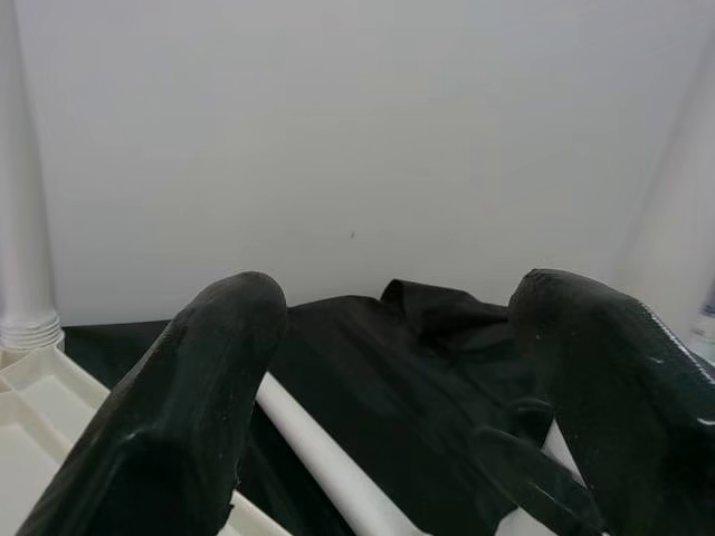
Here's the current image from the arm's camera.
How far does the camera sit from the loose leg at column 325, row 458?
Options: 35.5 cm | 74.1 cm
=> 35.5 cm
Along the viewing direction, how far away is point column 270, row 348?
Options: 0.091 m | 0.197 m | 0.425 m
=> 0.091 m
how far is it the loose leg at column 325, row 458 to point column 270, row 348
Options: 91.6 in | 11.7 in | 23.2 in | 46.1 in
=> 11.7 in
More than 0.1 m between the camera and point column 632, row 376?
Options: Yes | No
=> No
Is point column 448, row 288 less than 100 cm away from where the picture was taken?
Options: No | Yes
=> Yes
